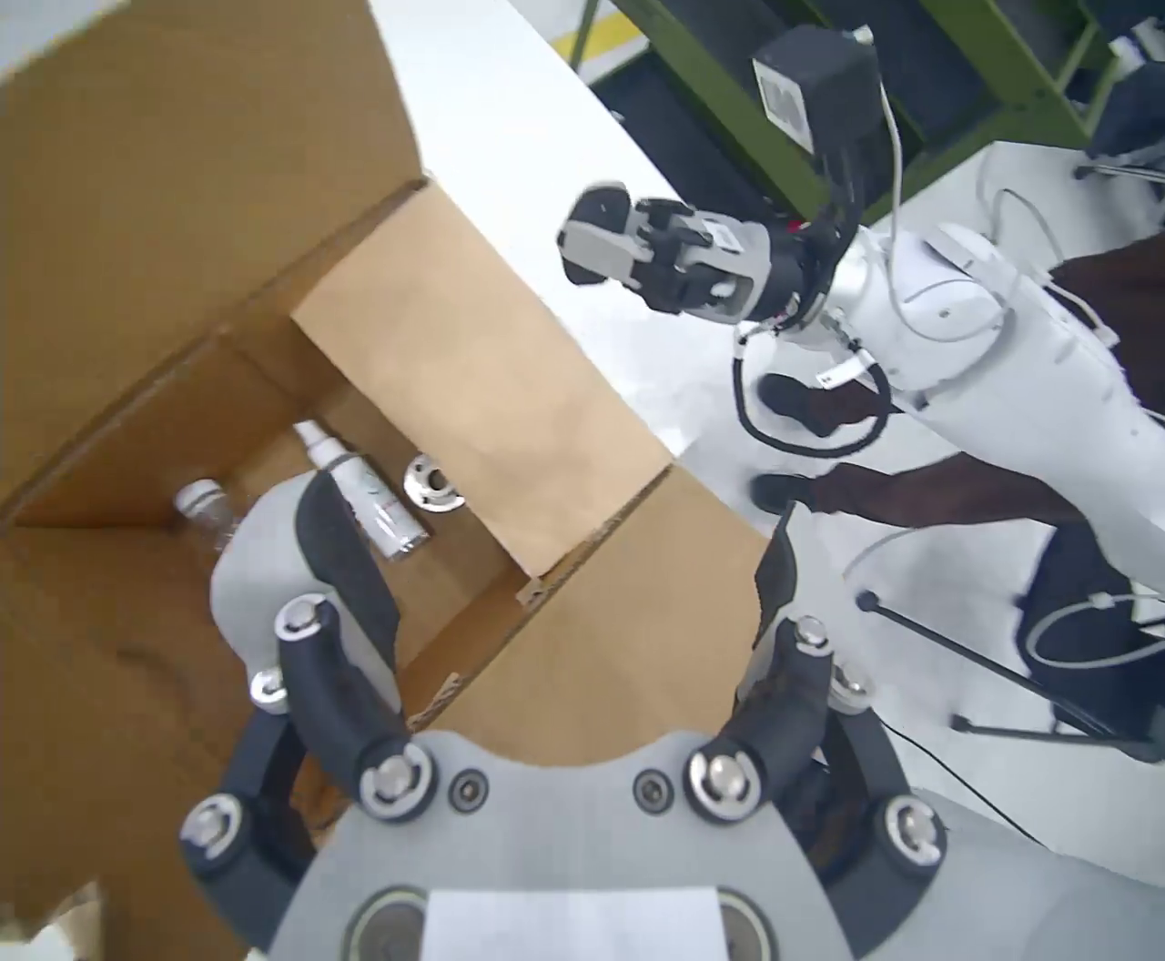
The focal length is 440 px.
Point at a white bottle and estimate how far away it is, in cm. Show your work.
Pixel: (382, 515)
Edges: (301, 421), (411, 551)
Size in pixels = √((411 - 301)² + (551 - 421)²) = 170 px
True size ≈ 14.0 cm
Depth = focal length × true size / size in pixels = 440 × 14.0 / 170 = 36.2 cm
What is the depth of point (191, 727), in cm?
21.0
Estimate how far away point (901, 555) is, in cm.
128.6
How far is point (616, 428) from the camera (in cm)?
27.7
